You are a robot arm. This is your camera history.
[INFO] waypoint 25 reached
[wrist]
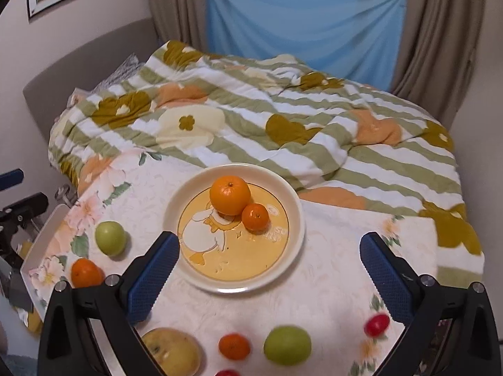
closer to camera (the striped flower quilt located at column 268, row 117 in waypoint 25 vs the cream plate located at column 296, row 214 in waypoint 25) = cream plate
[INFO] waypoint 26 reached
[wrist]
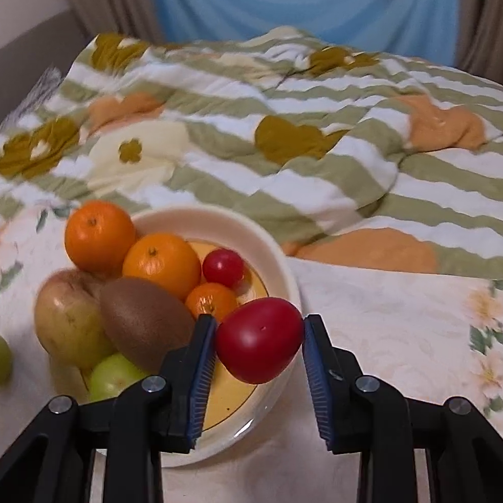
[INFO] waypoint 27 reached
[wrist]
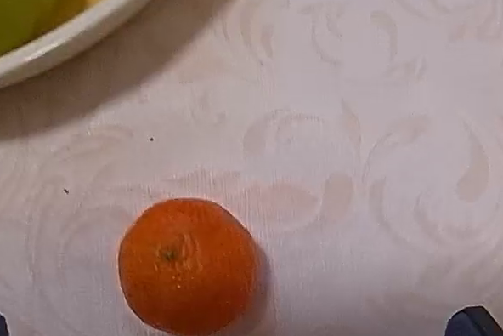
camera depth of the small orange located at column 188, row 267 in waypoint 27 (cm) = 12.1
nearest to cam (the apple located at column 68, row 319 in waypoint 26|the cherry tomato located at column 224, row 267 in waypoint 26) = apple
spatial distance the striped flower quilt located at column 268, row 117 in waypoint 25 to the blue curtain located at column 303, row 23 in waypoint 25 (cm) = 88.5
